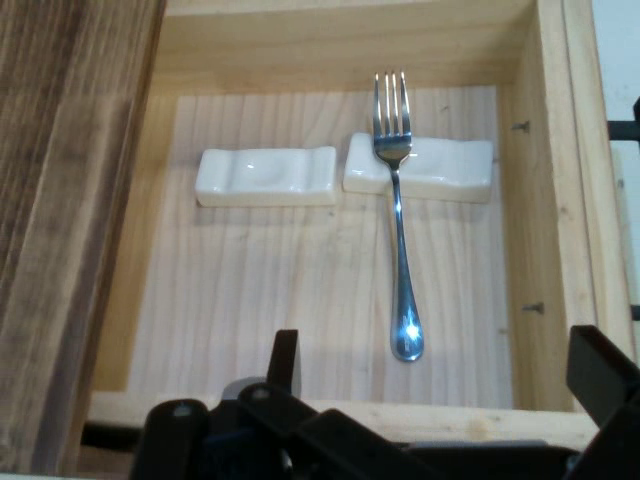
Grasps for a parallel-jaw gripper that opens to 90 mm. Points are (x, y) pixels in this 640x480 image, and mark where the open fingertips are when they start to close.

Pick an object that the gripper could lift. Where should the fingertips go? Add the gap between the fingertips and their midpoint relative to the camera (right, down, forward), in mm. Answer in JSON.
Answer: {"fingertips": [[265, 218], [272, 144]], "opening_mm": 63, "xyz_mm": [-39, -45, 460]}

